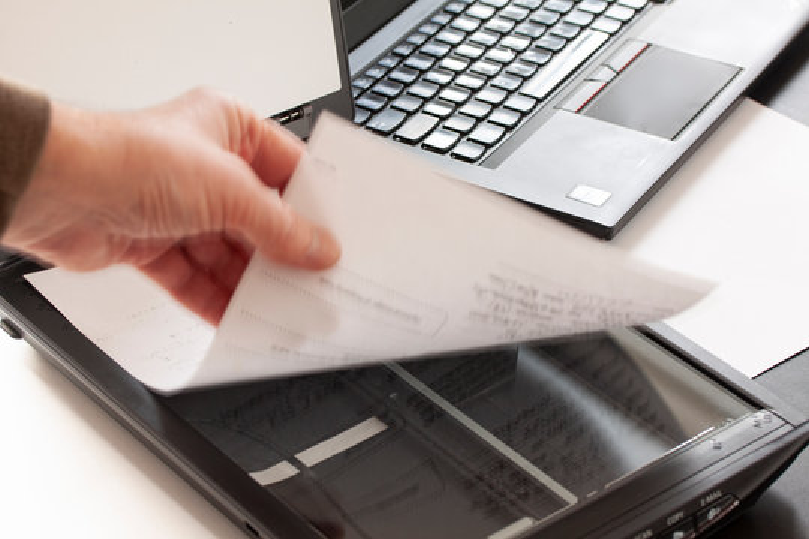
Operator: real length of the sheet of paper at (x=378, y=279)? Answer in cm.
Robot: 28.9
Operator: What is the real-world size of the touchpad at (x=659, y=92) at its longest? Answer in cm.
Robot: 10.6
